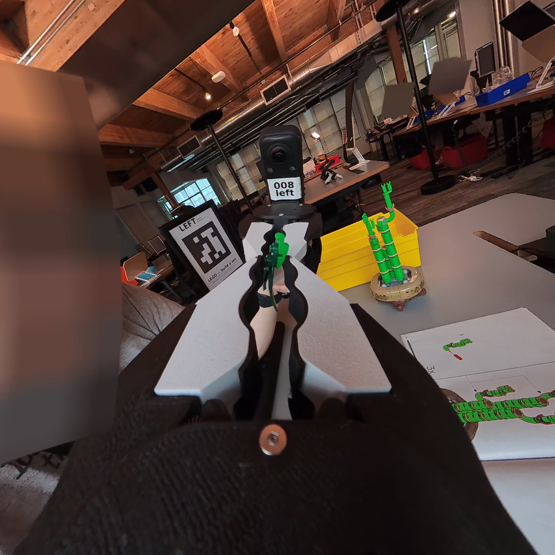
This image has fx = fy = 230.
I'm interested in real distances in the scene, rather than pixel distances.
Going straight from the point at 214,22 to the point at 548,475 covers 11 ft.
Going straight from the point at 183,209 to the point at 549,137 covers 14 ft.
Going straight from the point at 25,33 to the point at 173,55 covers 5 ft.
